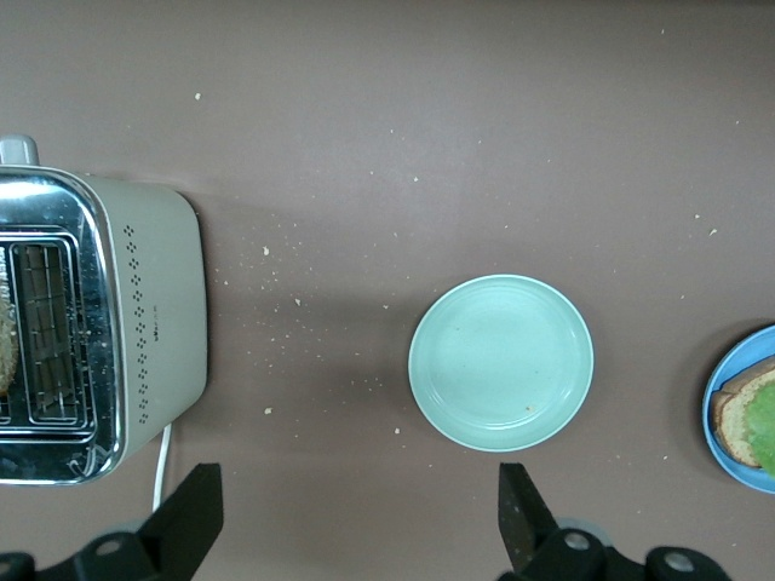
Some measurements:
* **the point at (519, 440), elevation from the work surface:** 0.015 meters
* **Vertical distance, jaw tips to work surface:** 0.359 meters
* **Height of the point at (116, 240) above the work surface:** 0.162 meters
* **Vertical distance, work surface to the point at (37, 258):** 0.175 meters
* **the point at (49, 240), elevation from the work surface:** 0.181 meters
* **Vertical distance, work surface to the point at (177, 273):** 0.074 meters
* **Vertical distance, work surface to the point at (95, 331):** 0.181 meters
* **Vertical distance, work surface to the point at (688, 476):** 0.000 meters
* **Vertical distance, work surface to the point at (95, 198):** 0.170 meters
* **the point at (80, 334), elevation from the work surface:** 0.181 meters
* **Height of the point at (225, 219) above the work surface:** 0.000 meters
